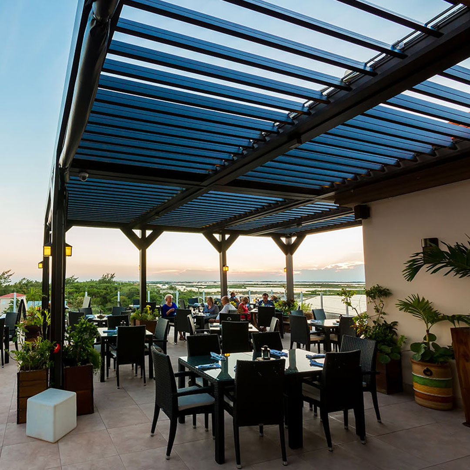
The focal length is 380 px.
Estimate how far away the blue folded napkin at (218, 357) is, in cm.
433.2
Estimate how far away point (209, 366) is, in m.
3.889
